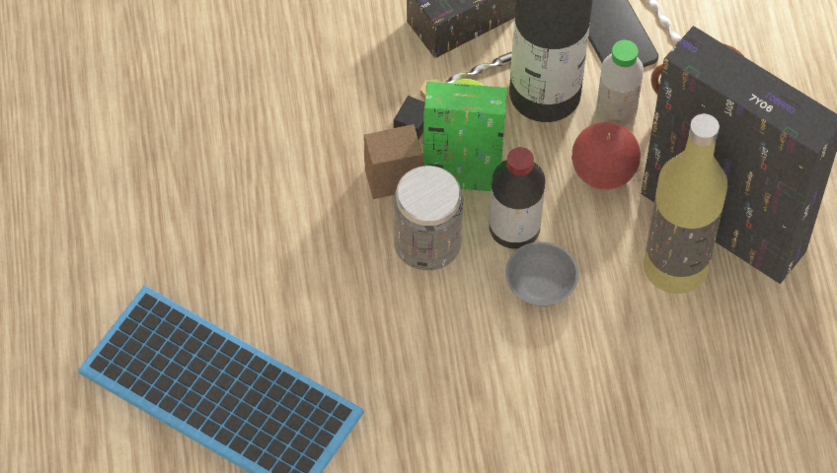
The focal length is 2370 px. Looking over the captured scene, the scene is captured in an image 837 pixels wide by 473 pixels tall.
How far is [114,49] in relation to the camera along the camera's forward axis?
2915 mm

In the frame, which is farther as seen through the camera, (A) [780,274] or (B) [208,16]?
(B) [208,16]

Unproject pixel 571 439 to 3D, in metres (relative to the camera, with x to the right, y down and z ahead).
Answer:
(0.172, 0.227, 2.654)

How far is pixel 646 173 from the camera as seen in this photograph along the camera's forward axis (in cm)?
277.3

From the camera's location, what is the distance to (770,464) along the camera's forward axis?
2.640m

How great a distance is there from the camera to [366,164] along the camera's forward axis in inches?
110.12

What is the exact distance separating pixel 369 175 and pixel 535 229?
207mm

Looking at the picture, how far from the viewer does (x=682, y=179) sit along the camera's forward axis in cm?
256.9

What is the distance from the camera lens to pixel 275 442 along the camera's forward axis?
2630mm

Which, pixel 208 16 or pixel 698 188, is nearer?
pixel 698 188

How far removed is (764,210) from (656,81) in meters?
0.253

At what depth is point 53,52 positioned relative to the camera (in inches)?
114.65

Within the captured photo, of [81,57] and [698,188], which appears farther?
[81,57]

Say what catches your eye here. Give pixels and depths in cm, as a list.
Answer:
- box (751,148): 258.4 cm

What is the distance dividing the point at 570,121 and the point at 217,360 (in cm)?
53.2

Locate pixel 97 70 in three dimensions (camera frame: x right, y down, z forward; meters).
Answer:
(-0.394, -0.204, 2.899)

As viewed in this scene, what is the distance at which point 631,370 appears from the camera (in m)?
2.698

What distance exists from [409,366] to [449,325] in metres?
0.070
